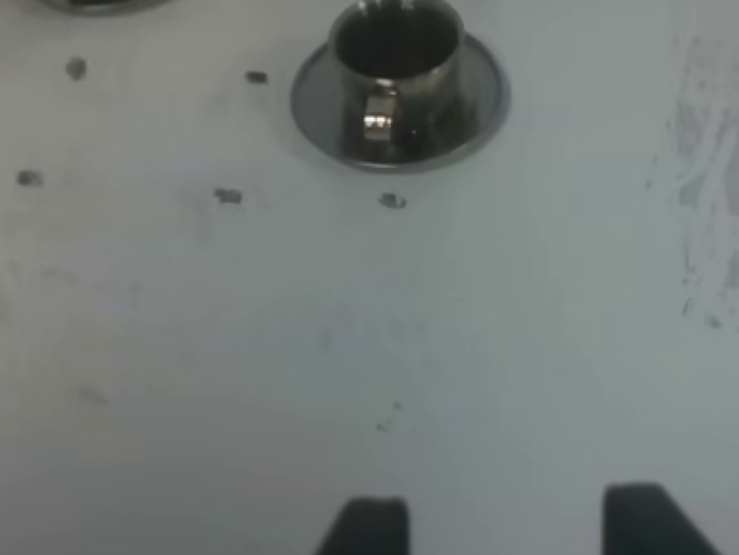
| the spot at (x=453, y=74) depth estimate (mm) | 489 |
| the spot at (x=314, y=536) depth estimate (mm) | 393 |
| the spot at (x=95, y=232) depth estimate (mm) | 491 |
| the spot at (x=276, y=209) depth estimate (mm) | 490 |
